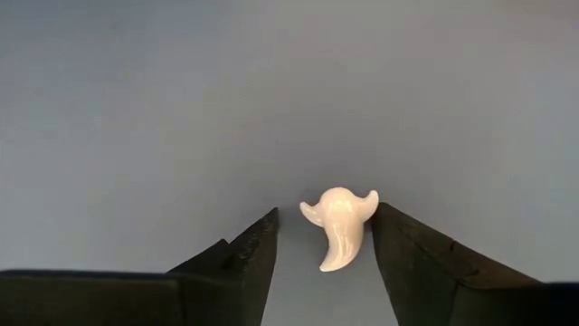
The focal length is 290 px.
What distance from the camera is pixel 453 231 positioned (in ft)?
0.36

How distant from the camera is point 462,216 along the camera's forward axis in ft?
0.35

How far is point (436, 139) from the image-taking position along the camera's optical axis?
0.347ft

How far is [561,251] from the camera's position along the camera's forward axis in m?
0.11

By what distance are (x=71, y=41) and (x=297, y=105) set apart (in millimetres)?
81

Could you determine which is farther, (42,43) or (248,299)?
(42,43)

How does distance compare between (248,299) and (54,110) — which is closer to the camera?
(248,299)

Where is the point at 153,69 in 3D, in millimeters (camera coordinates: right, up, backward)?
(-48, 34, -102)

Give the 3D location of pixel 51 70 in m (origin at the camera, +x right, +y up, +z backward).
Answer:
(-0.084, 0.033, -0.101)

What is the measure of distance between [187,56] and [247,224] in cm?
6.3

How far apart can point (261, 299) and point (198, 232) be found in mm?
39

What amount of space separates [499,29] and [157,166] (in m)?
0.13

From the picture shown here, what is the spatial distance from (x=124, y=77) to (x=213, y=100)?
0.03m

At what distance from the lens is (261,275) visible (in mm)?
76

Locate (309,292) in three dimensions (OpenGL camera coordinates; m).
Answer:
(0.007, -0.047, -0.109)

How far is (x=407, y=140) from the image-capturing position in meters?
0.11

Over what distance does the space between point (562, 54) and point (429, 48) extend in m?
0.05

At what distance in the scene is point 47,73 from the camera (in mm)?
101

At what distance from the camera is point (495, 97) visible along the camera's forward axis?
105mm

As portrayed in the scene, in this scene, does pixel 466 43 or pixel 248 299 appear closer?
pixel 248 299

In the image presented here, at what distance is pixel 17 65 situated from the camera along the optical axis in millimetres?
101
